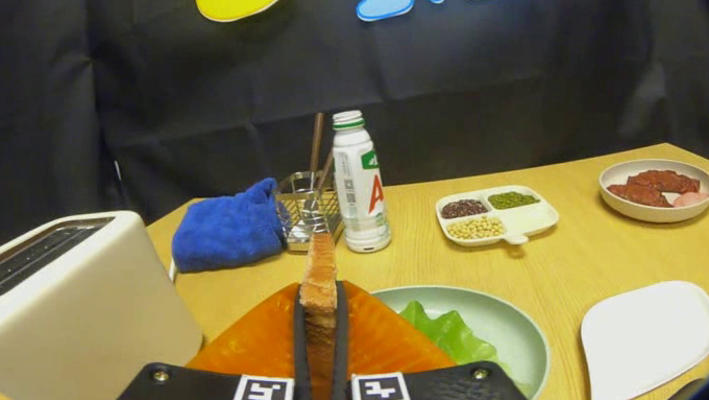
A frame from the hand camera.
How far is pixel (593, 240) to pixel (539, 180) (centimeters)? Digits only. 22.8
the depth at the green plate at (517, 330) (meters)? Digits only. 0.236
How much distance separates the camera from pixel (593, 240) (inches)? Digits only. 13.7
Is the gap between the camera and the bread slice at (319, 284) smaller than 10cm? Nope
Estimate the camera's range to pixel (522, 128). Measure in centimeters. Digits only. 57.5
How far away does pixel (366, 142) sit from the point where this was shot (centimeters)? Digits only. 40.2
